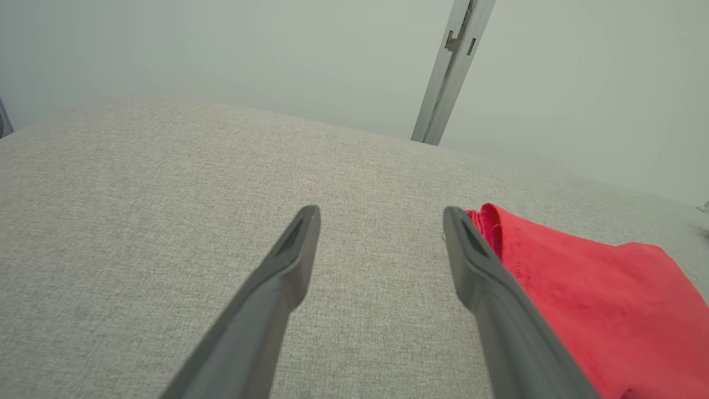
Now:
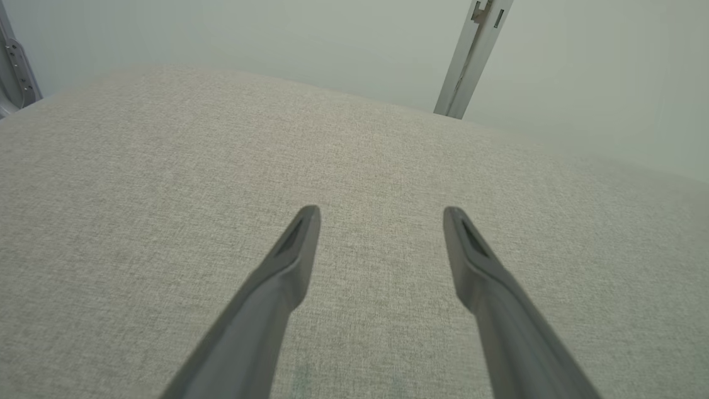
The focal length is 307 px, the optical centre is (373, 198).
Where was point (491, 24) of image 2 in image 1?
[464, 52]
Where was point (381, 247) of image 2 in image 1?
[354, 289]
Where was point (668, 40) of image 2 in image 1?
[631, 64]
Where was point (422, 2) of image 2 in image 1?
[396, 31]
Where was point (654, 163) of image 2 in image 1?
[625, 179]
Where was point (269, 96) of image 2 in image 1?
[243, 129]
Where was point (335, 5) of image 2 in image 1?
[312, 35]
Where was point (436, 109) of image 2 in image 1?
[413, 137]
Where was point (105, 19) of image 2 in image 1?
[79, 48]
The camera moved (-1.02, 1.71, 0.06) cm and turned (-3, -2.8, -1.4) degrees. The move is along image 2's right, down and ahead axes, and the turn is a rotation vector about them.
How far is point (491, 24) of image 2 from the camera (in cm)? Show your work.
In image 1: (464, 52)
Lens distortion: small
With the camera's turn undone = (464, 52) rotated by (3, 2.8, 1.4) degrees = (487, 32)
Parallax in y = 32 − 24 = 8 px, too small to triangulate
Depth by eye ≈ 63.4 cm
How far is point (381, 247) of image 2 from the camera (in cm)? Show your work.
In image 1: (354, 289)
Lens distortion: small
With the camera's turn undone = (354, 289) rotated by (3, 2.8, 1.4) degrees = (367, 271)
Parallax in y = 271 − 247 = 24 px
Pixels from centre = 271 − 198 = 73 px
Depth = (focal length × move down − pixels from centre × move ahead) ÷ parallax = (307 × 1.71 − 73 × 0.06) ÷ 24 = (524.97 − 4.38) ÷ 24 = 520.59 ÷ 24 = 21.7 cm
